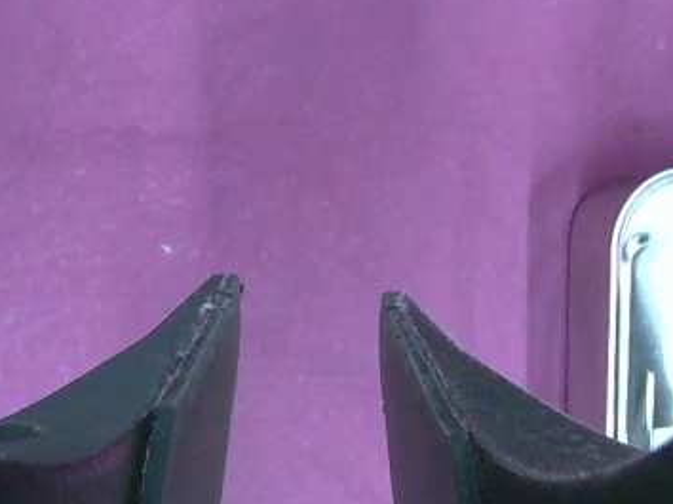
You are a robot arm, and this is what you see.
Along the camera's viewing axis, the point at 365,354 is 12 inches out.
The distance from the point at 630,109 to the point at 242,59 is 7 inches.
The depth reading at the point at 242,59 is 11 inches.
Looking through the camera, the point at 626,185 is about 12 inches away.
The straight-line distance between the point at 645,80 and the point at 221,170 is 7 inches.
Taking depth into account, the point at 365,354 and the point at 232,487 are 3 inches apart.
